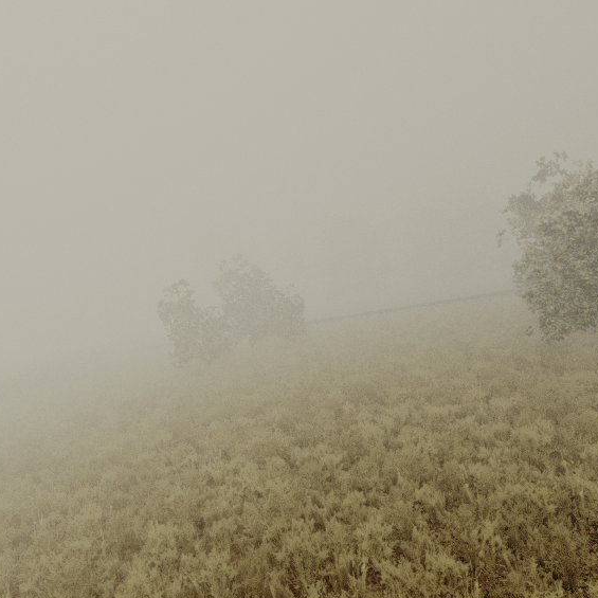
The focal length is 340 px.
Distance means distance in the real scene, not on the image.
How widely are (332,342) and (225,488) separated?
14487 millimetres

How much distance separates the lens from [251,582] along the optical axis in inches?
185

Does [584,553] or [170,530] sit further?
[170,530]

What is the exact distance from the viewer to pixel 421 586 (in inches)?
157

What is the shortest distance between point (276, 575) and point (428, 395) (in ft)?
23.5

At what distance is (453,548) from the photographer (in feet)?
15.3

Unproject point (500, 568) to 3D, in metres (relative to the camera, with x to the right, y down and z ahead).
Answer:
(2.56, 3.44, 4.51)

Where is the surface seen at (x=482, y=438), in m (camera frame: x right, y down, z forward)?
(3.85, 2.94, 7.35)

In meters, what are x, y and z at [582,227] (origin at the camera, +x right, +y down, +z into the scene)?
(7.78, -1.98, 9.43)

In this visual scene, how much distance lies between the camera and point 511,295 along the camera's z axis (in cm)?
2956

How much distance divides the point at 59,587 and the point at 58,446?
738cm

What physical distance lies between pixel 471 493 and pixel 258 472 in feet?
12.7

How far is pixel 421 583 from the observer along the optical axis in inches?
157

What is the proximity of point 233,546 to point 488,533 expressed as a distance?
393 cm

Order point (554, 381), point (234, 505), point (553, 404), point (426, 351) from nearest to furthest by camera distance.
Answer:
point (234, 505) → point (553, 404) → point (554, 381) → point (426, 351)

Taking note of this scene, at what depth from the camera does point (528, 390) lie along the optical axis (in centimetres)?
920

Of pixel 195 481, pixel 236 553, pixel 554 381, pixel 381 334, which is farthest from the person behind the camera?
pixel 381 334

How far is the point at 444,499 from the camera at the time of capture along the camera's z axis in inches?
224

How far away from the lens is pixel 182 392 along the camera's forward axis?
16601 mm

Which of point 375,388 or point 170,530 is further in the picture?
point 375,388

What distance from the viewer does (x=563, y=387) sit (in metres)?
8.81

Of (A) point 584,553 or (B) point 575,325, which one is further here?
(B) point 575,325
